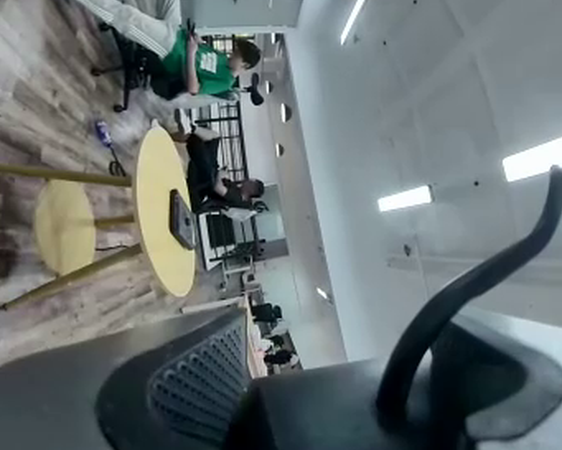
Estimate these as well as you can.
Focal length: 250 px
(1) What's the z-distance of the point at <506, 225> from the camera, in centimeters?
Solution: Depth: 222.8 cm.
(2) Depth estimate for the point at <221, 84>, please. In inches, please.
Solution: The depth is 76.1 in.
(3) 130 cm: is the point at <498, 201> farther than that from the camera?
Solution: yes
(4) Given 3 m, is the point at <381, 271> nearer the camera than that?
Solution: no
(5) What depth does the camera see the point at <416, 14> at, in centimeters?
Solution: The depth is 279.4 cm.
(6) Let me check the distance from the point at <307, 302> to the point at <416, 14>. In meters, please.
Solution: I get 7.072 m.
